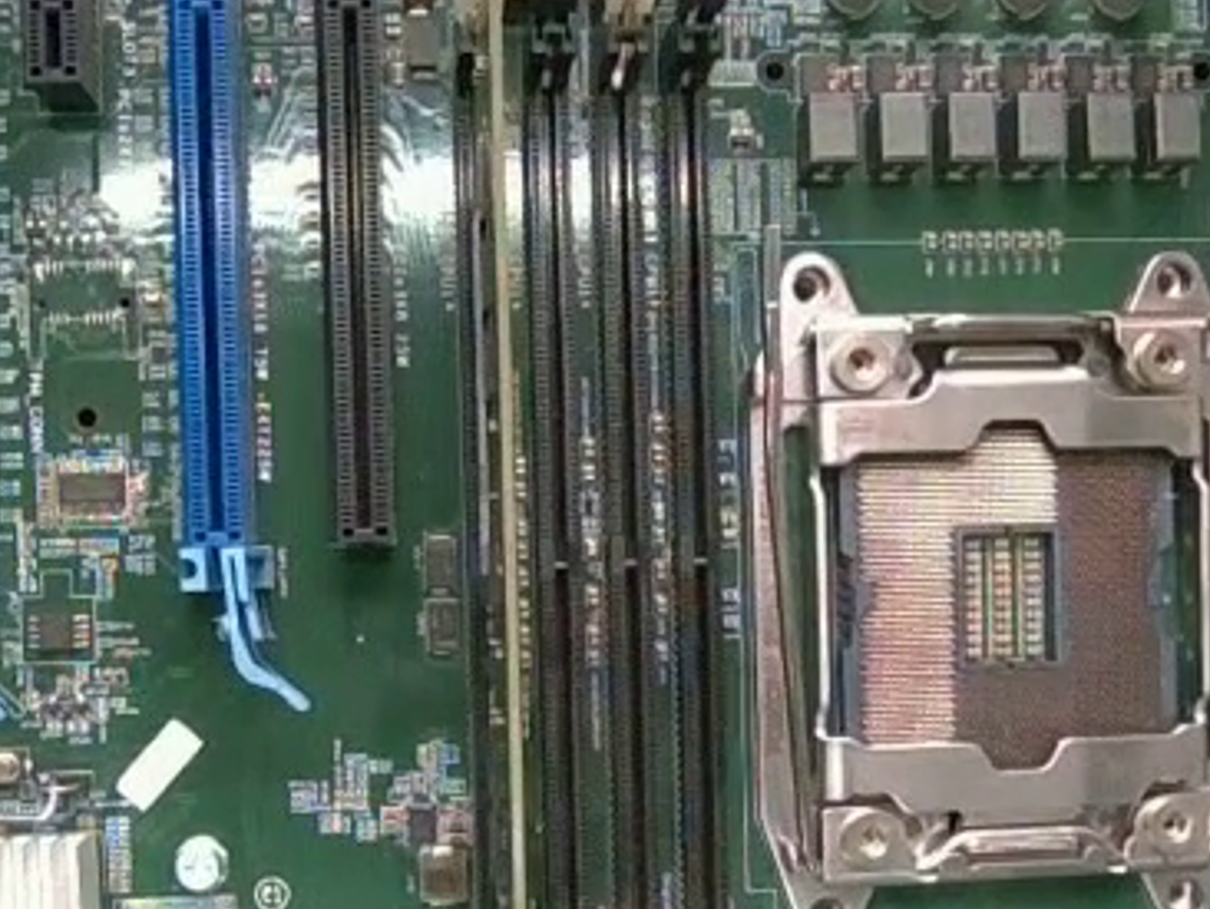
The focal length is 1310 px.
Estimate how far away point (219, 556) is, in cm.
18.0
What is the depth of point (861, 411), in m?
0.19
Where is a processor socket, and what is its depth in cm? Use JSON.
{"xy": [1000, 517], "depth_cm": 19.3}
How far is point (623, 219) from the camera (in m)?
0.19
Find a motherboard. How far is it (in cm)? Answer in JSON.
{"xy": [428, 398], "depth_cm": 19.1}
